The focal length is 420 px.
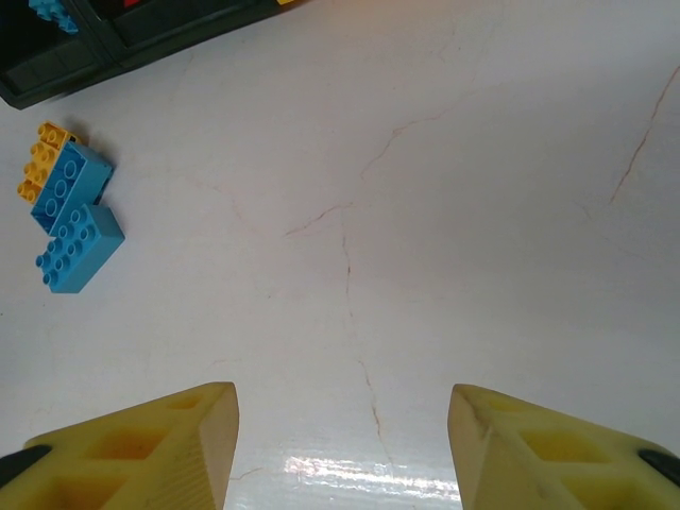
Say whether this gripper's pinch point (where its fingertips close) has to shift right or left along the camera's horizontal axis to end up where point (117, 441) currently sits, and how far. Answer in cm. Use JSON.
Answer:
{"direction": "left", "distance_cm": 3.9}

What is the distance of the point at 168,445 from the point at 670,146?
0.672ft

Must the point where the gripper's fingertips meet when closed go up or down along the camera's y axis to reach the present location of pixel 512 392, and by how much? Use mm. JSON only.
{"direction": "down", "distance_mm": 27}

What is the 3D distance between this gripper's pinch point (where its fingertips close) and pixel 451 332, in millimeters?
116

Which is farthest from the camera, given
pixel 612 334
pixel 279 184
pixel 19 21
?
pixel 19 21

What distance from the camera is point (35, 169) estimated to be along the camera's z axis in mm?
320

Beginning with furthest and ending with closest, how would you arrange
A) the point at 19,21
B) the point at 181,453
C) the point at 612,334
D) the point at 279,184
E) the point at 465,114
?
the point at 19,21, the point at 279,184, the point at 465,114, the point at 612,334, the point at 181,453

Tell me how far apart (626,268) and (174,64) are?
0.981 feet

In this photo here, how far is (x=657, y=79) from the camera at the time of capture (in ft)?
0.56

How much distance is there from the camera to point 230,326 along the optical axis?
25.3 centimetres

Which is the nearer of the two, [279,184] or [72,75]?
[279,184]

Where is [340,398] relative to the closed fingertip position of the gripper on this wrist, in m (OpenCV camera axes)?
(0.000, 0.042, 0.124)

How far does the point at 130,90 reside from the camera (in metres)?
0.31

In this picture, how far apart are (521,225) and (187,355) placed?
0.21 meters

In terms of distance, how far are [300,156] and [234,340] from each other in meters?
0.12

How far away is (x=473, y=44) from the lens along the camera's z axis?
8.06 inches

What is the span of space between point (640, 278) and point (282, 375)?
0.18 metres

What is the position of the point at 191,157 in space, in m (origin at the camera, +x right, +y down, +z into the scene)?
(-0.098, -0.065, 0.279)

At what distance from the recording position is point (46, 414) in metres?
0.32

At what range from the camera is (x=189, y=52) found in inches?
11.32

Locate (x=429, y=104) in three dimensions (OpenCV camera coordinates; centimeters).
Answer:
(4.7, -7.6, 21.2)

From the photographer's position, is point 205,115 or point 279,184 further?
point 205,115

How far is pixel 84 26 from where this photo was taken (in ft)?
0.83

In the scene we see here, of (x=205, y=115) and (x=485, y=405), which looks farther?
(x=205, y=115)

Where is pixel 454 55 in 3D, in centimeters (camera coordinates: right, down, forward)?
(5.8, -10.0, 20.8)

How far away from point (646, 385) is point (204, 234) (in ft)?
0.79

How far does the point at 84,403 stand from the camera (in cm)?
30.4
